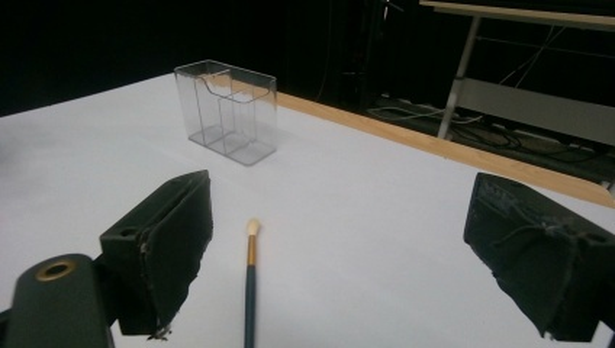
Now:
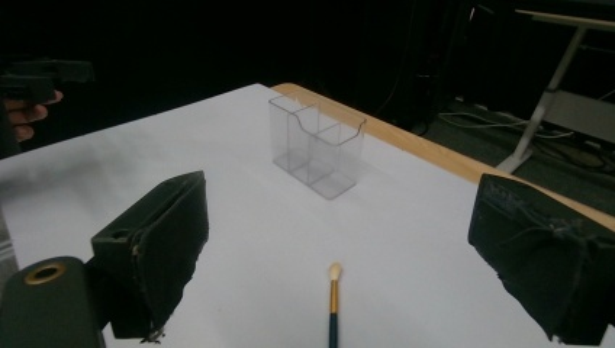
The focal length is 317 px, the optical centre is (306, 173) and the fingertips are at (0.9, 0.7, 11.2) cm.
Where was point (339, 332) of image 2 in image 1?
[258, 283]
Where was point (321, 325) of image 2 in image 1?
[238, 277]
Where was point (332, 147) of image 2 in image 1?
[242, 104]
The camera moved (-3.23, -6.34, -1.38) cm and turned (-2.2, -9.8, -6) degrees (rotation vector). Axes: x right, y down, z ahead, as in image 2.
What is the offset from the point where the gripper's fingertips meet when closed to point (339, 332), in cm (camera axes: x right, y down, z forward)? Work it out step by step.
In image 1: (258, 283)
Lens distortion: small
With the camera's turn undone = (258, 283) rotated by (2.2, 9.8, 6) degrees = (302, 265)
Parallax in y = 265 − 332 = -67 px
Pixels from centre = 265 − 173 = 92 px
Depth = (focal length × move down − pixels from centre × move ahead) / parallax = (317 × (-6.34) − 92 × (-1.38)) / (-67) = (-2009.78 − (-126.96)) / (-67) = -1882.82 / (-67) = 28.1 cm
Right of the camera = (x − centre x) × depth / focal length = (339 − 306) × 28.1 / 317 = 2.9 cm
Down from the camera = (y − centre y) × depth / focal length = (332 − 173) × 28.1 / 317 = 14.1 cm
From the fingertips = (right, down, depth) − fingertips = (2.9, 14.1, 28.1) − (0.9, 0.7, 11.2) = (2.0, 13.4, 16.9) cm
Between the fingers? no
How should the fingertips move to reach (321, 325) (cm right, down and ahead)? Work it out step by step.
In image 1: (238, 277)
Lens distortion: small
With the camera's turn undone = (238, 277) rotated by (2.2, 9.8, 6) degrees = (284, 257)
Parallax in y = 257 − 325 = -68 px
Pixels from centre = 257 − 173 = 84 px
Depth = (focal length × move down − pixels from centre × move ahead) / parallax = (317 × (-6.34) − 84 × (-1.38)) / (-68) = (-2009.78 − (-115.92)) / (-68) = -1893.86 / (-68) = 27.9 cm
Right of the camera = (x − centre x) × depth / focal length = (321 − 306) × 27.9 / 317 = 1.3 cm
Down from the camera = (y − centre y) × depth / focal length = (325 − 173) × 27.9 / 317 = 13.4 cm
From the fingertips = (right, down, depth) − fingertips = (1.3, 13.4, 27.9) − (0.9, 0.7, 11.2) = (0.4, 12.7, 16.7) cm
Between the fingers? no
